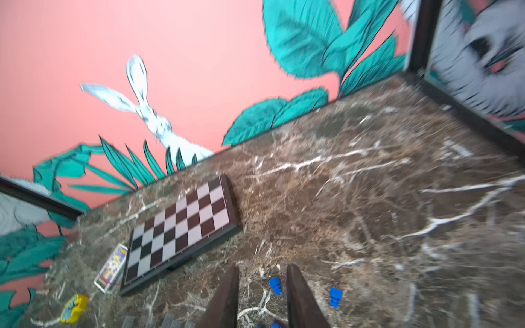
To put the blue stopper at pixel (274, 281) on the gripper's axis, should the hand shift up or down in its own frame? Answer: Down
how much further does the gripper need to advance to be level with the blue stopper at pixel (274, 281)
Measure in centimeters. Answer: Approximately 12.1 cm
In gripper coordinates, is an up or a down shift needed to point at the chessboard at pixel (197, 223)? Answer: Down
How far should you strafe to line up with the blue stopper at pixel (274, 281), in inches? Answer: Right 0.8 in
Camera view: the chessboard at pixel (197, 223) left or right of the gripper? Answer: Left
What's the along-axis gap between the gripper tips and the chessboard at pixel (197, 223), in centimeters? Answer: Approximately 23.9 cm
